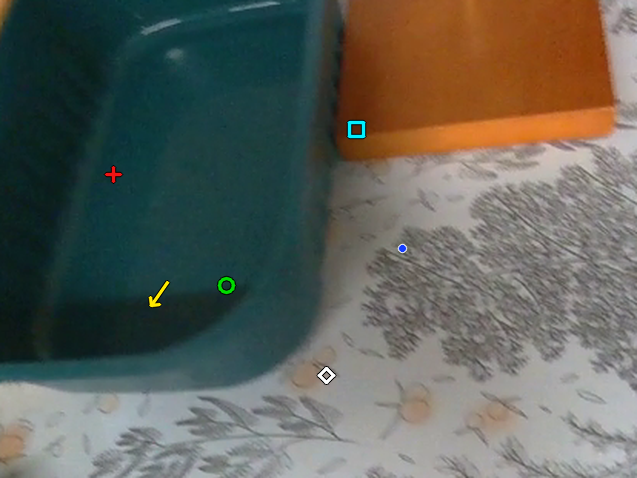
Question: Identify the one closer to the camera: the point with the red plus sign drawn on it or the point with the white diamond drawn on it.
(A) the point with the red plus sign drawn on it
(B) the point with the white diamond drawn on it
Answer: (B) the point with the white diamond drawn on it

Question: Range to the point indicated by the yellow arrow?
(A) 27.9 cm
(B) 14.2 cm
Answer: (A) 27.9 cm

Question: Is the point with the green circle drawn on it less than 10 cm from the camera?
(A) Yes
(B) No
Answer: (B) No

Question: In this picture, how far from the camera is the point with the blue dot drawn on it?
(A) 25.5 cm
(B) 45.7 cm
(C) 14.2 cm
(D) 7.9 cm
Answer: (A) 25.5 cm

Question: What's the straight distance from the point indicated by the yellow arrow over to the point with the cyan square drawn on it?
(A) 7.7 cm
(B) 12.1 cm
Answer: (B) 12.1 cm

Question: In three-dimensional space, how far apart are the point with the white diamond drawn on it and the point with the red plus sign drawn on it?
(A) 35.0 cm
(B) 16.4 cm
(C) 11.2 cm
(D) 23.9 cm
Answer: (B) 16.4 cm

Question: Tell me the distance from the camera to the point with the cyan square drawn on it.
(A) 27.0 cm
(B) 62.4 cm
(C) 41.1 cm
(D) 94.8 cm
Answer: (A) 27.0 cm

